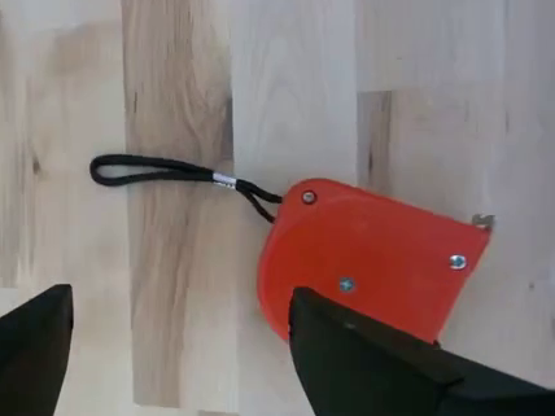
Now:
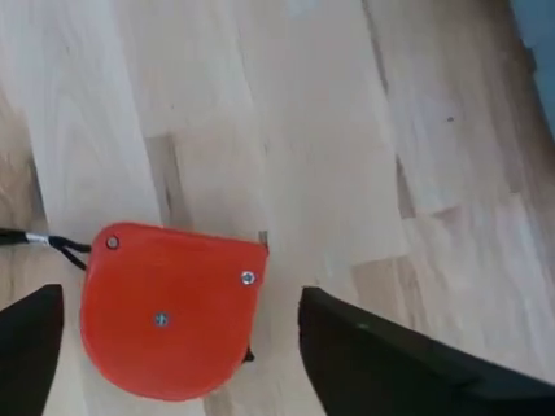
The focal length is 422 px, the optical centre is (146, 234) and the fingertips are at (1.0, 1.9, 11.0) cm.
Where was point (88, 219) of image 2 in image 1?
[278, 168]
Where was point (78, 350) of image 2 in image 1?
[242, 297]
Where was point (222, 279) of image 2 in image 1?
[426, 257]
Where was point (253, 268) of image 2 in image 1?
[466, 253]
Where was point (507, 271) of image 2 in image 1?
out of view
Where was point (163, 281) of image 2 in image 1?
[361, 248]
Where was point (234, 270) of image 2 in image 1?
[443, 251]
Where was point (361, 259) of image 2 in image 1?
out of view
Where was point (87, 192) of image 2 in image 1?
[282, 140]
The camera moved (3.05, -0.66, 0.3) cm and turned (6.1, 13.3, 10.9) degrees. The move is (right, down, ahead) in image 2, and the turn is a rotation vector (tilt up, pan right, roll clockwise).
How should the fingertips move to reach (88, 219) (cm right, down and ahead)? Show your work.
Same point in image 1: (278, 168)
Lens distortion: small
With the camera's turn undone = (278, 168) rotated by (-6.1, -13.3, -10.9) degrees = (166, 202)
Shift in x = 166 - 88 = 78 px
Pixels from centre = 166 - 146 = 20 px
Depth = (focal length * move right - pixels from centre * move ahead) / shift = (422 * 3.05 - 20 * 0.3) / 78 = (1287.1 - 6) / 78 = 1281.1 / 78 = 16.4 cm
Right of the camera = (x - centre x) * depth / focal length = (88 - 146) * 16.4 / 422 = -2.3 cm
Down from the camera = (y - centre y) * depth / focal length = (219 - 234) * 16.4 / 422 = -0.6 cm
Offset = (right, down, depth) - fingertips = (-2.3, -0.6, 16.4) - (1.0, 1.9, 11.0) = (-3.3, -2.5, 5.4) cm
Between the fingers? no
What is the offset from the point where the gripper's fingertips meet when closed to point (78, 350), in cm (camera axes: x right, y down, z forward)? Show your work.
Same point in image 1: (242, 297)
Lens distortion: small
With the camera's turn undone = (242, 297) rotated by (-6.1, -13.3, -10.9) degrees = (158, 331)
Shift in x = 158 - 78 = 80 px
Pixels from centre = 158 - 146 = 12 px
Depth = (focal length * move right - pixels from centre * move ahead) / shift = (422 * 3.05 - 12 * 0.3) / 80 = (1287.1 - 3.6) / 80 = 1283.5 / 80 = 16.0 cm
Right of the camera = (x - centre x) * depth / focal length = (78 - 146) * 16.0 / 422 = -2.6 cm
Down from the camera = (y - centre y) * depth / focal length = (350 - 234) * 16.0 / 422 = 4.4 cm
Offset = (right, down, depth) - fingertips = (-2.6, 4.4, 16.0) - (1.0, 1.9, 11.0) = (-3.6, 2.5, 5.0) cm
Between the fingers? no
